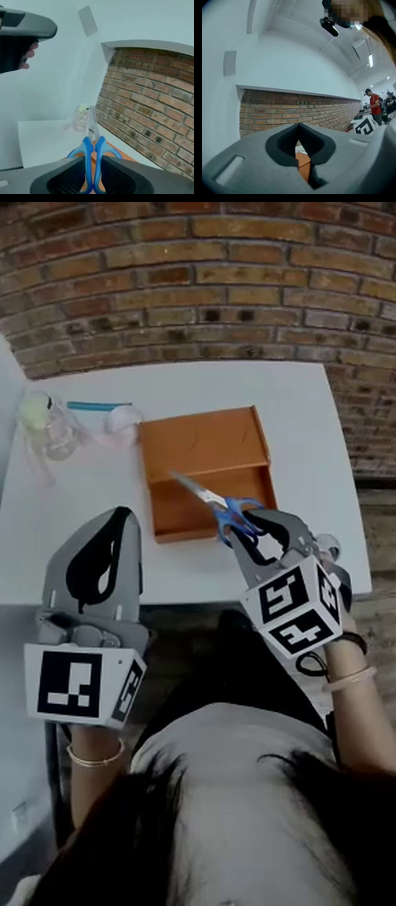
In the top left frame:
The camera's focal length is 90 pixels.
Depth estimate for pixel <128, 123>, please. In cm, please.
59.8 cm
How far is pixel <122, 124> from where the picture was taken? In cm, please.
62.9 cm
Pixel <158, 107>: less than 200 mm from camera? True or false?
False
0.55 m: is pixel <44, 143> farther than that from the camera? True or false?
False
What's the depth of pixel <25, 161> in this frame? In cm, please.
20.7 cm
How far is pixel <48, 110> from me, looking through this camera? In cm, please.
68.4 cm
